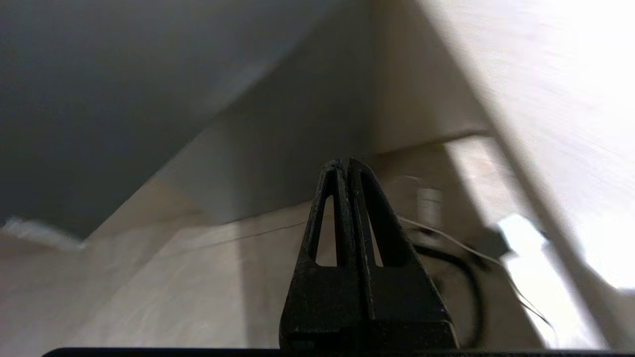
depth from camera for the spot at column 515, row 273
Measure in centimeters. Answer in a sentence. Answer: The depth of the spot at column 515, row 273 is 102.1 centimeters.
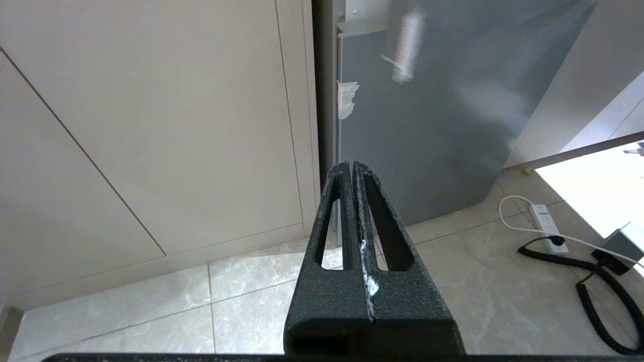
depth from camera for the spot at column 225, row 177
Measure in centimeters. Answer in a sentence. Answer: The depth of the spot at column 225, row 177 is 86.5 centimeters.
